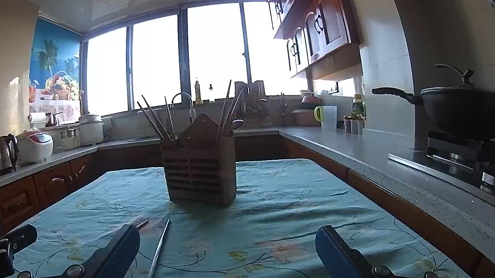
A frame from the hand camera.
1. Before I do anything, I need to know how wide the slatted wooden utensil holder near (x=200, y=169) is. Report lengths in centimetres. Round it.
~16 centimetres
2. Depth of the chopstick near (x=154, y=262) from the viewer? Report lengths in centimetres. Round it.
~24 centimetres
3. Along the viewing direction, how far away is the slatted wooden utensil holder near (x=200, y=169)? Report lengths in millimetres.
~413 millimetres
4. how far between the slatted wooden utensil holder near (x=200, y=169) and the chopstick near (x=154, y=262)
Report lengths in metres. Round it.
~0.21 metres
